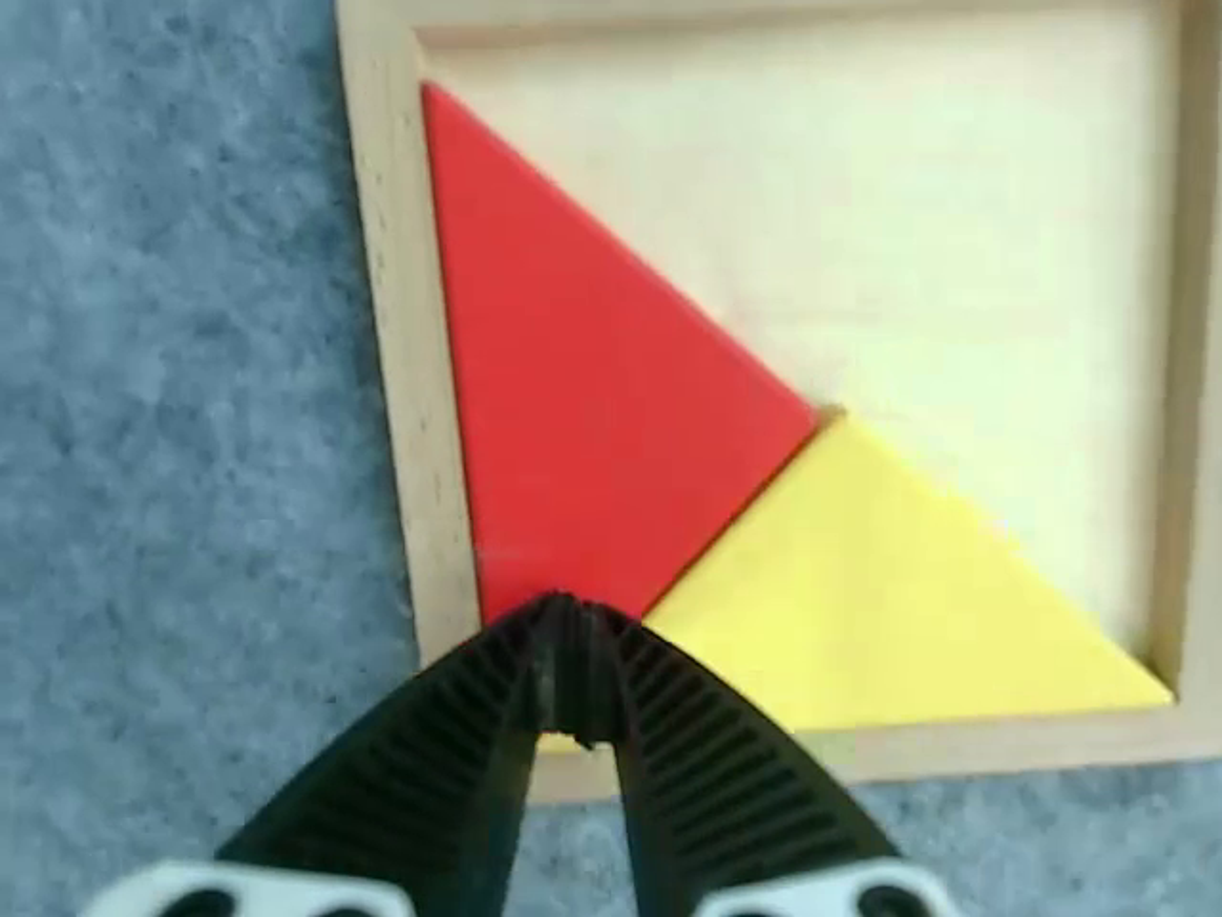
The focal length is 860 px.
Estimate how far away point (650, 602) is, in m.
0.12
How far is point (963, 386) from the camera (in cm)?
12.4
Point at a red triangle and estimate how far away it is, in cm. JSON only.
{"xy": [583, 400], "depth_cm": 11.5}
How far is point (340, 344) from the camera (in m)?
0.12
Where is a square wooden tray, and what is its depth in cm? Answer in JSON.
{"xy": [392, 342], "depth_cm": 11.4}
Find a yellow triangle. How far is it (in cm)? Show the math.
Pixel: (890, 604)
Edges: (844, 729), (1013, 542)
Span in pixels = sqrt((1013 - 844)^2 + (729 - 542)^2) = 252 px
Physical span ≈ 3.6 cm
Distance from the camera = focal length * physical span / span in pixels = 860 * 3.6 / 252 = 12.3 cm
